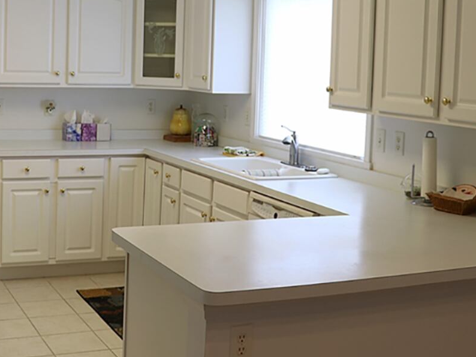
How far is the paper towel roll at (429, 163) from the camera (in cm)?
355.5
